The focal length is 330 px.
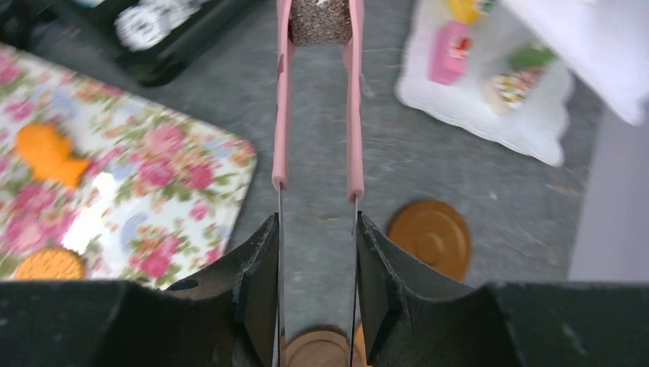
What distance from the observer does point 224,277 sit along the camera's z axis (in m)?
0.079

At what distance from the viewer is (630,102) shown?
30.0 centimetres

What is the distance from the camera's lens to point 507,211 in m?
0.427

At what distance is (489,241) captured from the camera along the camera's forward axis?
0.414m

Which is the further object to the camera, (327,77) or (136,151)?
(327,77)

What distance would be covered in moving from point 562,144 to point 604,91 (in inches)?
7.55

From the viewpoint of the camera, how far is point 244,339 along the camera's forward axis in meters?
0.071

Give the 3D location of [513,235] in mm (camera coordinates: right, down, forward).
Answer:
(246, 65, 425)

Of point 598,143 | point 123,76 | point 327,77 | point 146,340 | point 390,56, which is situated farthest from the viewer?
point 598,143

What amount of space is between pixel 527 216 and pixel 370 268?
423 mm

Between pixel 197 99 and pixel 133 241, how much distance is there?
15.2cm

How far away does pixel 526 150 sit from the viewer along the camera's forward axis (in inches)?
16.63

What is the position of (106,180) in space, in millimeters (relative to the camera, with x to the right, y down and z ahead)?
(-200, -4, 305)

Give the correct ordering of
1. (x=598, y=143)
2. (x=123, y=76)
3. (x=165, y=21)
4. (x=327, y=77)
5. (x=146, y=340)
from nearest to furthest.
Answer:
(x=146, y=340) < (x=165, y=21) < (x=123, y=76) < (x=327, y=77) < (x=598, y=143)

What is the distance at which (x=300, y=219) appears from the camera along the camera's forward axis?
13.90 inches

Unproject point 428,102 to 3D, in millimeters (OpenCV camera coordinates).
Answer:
(128, -99, 399)

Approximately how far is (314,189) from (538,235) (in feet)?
1.022

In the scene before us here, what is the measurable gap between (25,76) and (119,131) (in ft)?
0.296

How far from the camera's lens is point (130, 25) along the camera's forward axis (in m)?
0.286

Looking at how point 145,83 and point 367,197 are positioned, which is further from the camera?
point 367,197

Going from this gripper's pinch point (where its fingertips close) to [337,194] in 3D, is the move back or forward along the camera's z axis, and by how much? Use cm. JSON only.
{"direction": "forward", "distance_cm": 21.8}

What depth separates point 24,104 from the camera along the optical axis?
0.963 ft

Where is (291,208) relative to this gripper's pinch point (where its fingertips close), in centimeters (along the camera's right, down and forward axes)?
(-3.1, 0.8, 20.2)

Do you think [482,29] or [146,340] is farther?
[482,29]

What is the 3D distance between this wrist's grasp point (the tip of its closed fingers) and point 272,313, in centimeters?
4.8

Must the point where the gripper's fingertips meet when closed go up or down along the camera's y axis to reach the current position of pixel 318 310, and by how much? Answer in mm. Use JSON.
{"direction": "down", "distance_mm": 115}

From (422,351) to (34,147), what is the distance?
347 millimetres
